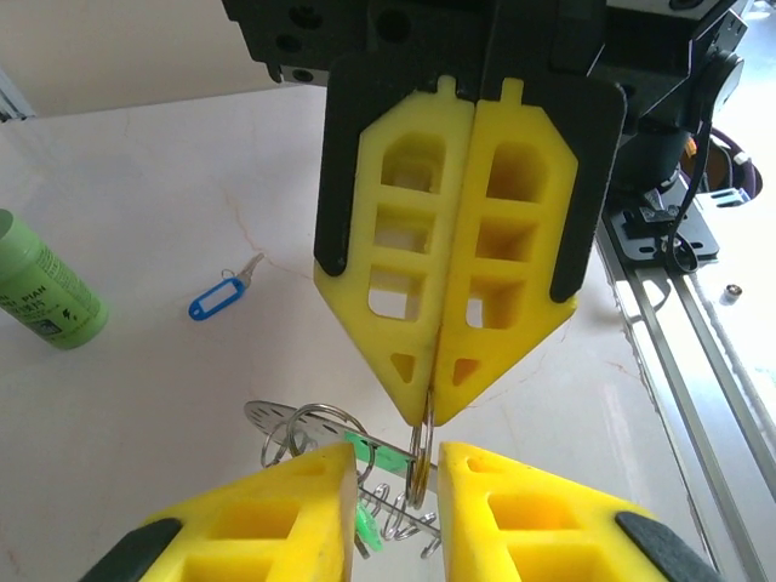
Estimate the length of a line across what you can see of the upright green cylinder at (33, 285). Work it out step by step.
Real span ≈ 5.0 cm
Edge pixels: (7, 312), (60, 260)
Apparent span = √((60 − 7)² + (312 − 260)²) = 74 px
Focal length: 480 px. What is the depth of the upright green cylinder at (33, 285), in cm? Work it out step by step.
Distance = focal length × real span / apparent span = 480 × 5.0 / 74 = 32.4 cm
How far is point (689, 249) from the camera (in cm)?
34.9
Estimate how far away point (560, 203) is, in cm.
8.4
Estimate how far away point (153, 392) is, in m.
0.34
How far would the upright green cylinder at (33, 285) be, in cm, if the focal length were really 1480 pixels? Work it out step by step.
Distance = focal length × real span / apparent span = 1480 × 5.0 / 74 = 100.0 cm
